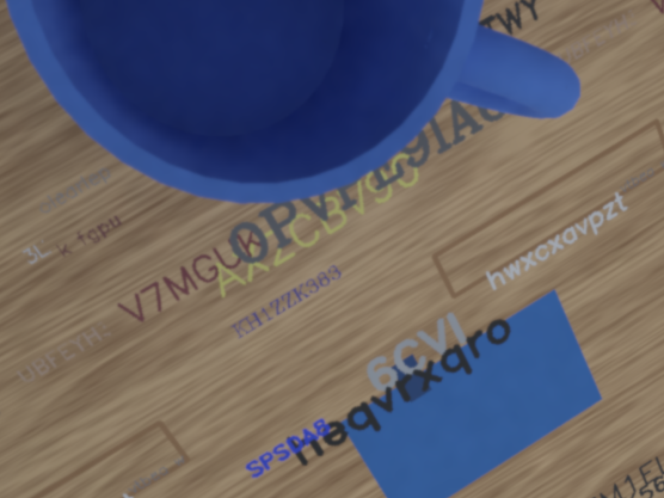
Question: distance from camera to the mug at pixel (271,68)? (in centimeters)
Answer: approximately 16.7 centimeters

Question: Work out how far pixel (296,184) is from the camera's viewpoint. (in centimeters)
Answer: approximately 10.3 centimeters

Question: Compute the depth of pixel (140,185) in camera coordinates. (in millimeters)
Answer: approximately 171 millimeters

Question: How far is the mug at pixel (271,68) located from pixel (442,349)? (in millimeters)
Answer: approximately 94 millimeters

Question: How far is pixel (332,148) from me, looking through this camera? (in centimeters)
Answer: approximately 11.7 centimeters

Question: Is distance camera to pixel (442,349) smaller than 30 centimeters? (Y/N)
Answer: Y

